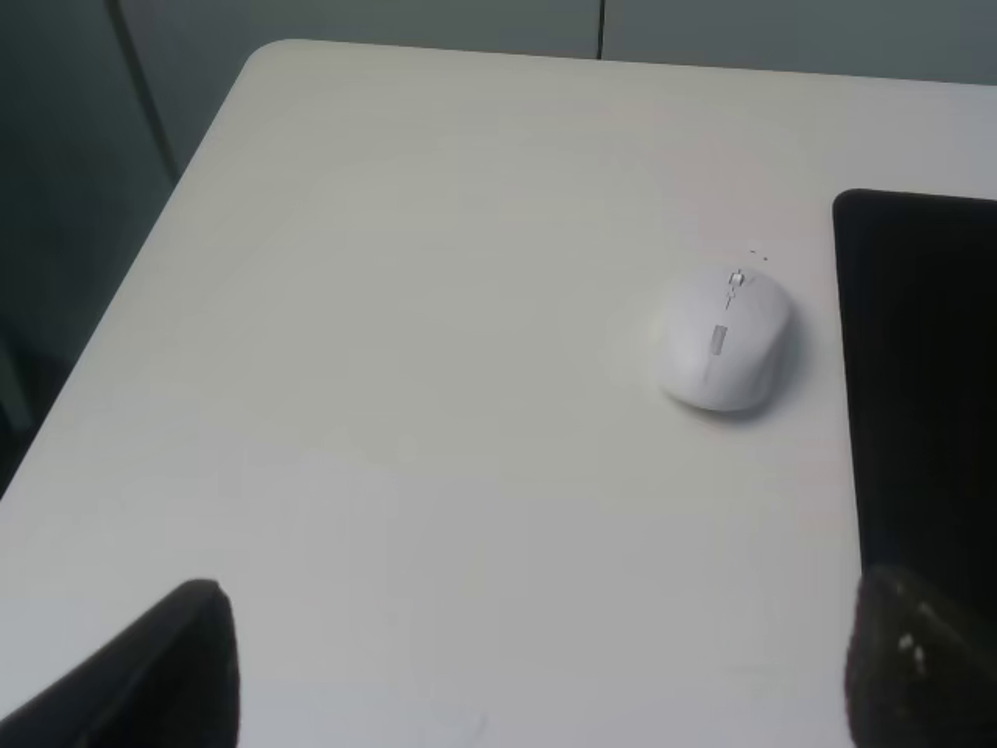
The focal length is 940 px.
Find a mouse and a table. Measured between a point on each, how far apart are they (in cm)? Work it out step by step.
Mouse: pixel (725, 342), depth ≈ 46.5 cm
Table: pixel (391, 391), depth ≈ 47.8 cm
Gap in the image plane ≈ 16.7 cm
Depth gap = 47.8 − 46.5 = 1.3 cm
Total distance = √(gap in the image plane² + depth gap²) = √(16.7² + 1.3²) = 16.8 cm
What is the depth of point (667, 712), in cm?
37.6
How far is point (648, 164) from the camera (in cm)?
59.5
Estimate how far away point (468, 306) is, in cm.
51.7
